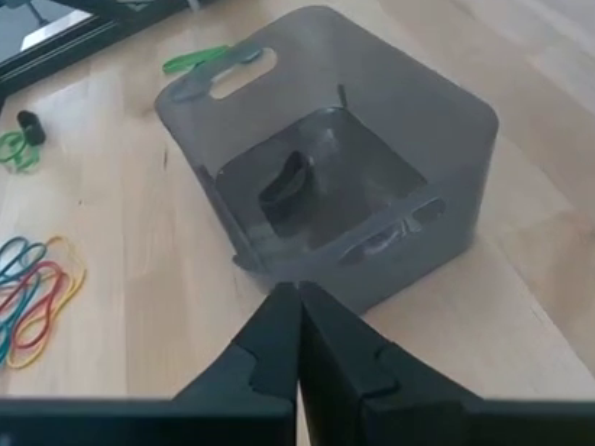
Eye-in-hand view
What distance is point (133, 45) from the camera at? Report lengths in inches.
23.2
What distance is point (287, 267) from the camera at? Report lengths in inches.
8.2
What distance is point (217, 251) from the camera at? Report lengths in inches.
13.0
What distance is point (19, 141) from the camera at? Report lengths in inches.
20.4
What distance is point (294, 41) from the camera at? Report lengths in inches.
13.4
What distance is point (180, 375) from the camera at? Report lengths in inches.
10.8
